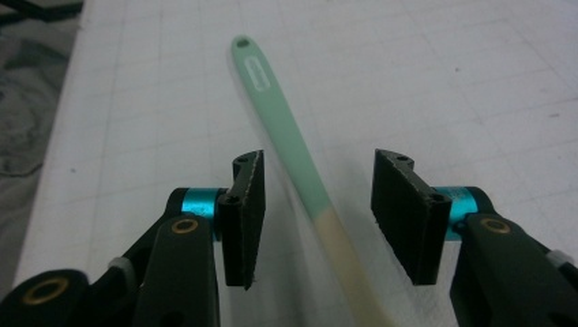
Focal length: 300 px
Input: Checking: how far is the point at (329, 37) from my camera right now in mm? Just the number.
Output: 161
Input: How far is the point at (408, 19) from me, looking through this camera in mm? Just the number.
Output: 165
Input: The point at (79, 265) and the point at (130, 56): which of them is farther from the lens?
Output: point at (130, 56)
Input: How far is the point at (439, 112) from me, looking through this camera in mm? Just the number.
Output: 132
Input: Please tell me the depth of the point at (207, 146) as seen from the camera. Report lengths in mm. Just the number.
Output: 130
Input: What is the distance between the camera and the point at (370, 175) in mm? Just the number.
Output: 118
